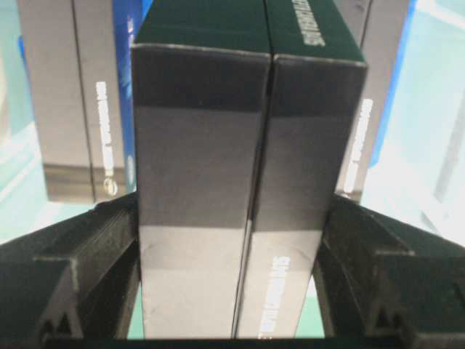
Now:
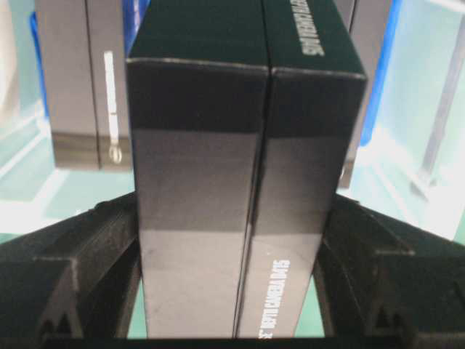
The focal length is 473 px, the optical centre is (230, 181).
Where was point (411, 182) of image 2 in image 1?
[422, 212]
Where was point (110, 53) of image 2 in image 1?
[102, 82]
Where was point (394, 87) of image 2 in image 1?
[404, 108]
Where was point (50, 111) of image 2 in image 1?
[41, 140]
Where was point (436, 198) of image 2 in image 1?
[451, 232]
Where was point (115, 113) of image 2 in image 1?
[109, 144]
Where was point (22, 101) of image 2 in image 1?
[13, 125]
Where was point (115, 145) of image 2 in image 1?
[109, 177]
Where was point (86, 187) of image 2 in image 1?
hidden
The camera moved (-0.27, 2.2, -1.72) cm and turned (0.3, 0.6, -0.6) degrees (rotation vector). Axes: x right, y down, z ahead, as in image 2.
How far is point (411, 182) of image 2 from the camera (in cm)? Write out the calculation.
In image 1: (422, 212)
Lens distortion: small
With the camera's turn undone = (422, 212) rotated by (-0.3, -0.6, 0.6) degrees = (416, 216)
Shift in y = 216 − 182 = 34 px
Pixels from centre = 216 − 181 = 35 px
Depth = (focal length × move down − pixels from centre × move ahead) ÷ shift = (473 × 2.2 − 35 × (-1.72)) ÷ 34 = (1040.6 − (-60.2)) ÷ 34 = 1100.8 ÷ 34 = 32.4 cm
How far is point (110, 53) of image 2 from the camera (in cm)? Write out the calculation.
In image 1: (102, 82)
Lens distortion: small
With the camera's turn undone = (102, 82) rotated by (-0.3, -0.6, 0.6) degrees = (98, 83)
Shift in y = 83 − 53 = 30 px
Pixels from centre = 83 − 181 = -98 px
Depth = (focal length × move down − pixels from centre × move ahead) ÷ shift = (473 × 2.2 − (-98) × (-1.72)) ÷ 30 = (1040.6 − 168.56) ÷ 30 = 872.04 ÷ 30 = 29.1 cm
